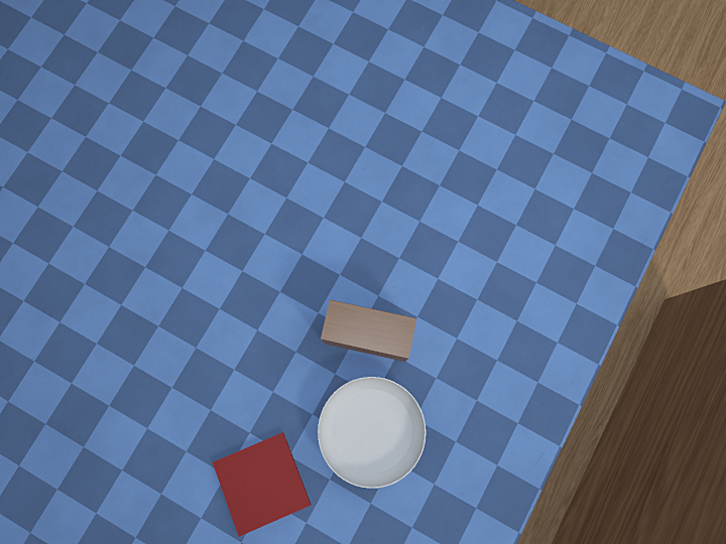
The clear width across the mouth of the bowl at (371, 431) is 10.7 cm.
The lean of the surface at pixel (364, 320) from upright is 90°.
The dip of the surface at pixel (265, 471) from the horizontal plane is 0°.
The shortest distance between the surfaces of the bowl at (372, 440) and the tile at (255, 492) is 3.5 cm.
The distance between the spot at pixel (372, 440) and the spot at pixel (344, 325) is 12.9 cm.
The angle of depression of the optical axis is 78°.
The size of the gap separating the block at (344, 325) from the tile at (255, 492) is 10.1 cm.
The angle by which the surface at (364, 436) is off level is 0°.
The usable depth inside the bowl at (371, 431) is 2.1 cm.
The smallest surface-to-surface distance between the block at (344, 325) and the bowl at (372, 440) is 2.3 cm.
